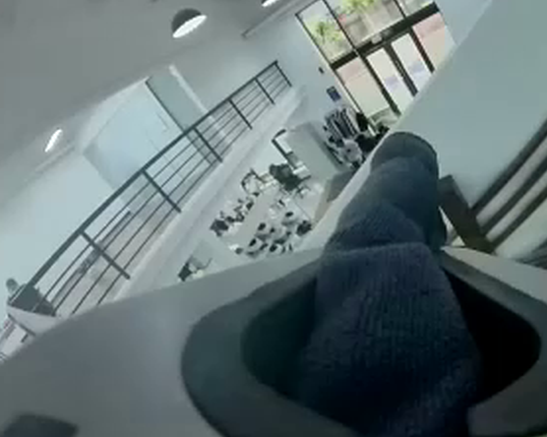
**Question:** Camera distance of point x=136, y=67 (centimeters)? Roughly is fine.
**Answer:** 480 centimeters

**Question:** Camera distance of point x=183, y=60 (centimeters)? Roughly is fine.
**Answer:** 550 centimeters

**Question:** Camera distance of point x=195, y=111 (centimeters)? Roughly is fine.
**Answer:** 571 centimeters

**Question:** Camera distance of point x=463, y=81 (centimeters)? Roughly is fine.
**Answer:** 124 centimeters

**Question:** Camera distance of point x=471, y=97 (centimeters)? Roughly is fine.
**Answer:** 128 centimeters

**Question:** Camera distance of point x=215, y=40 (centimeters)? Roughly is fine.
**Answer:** 606 centimeters

